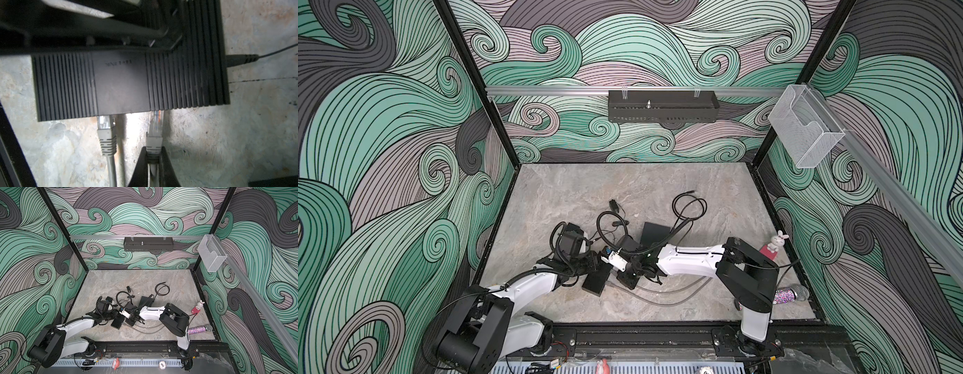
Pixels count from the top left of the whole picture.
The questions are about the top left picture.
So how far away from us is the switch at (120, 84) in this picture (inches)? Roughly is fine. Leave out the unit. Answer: 3
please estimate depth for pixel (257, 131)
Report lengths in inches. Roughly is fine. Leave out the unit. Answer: 3
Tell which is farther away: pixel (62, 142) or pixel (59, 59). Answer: pixel (62, 142)
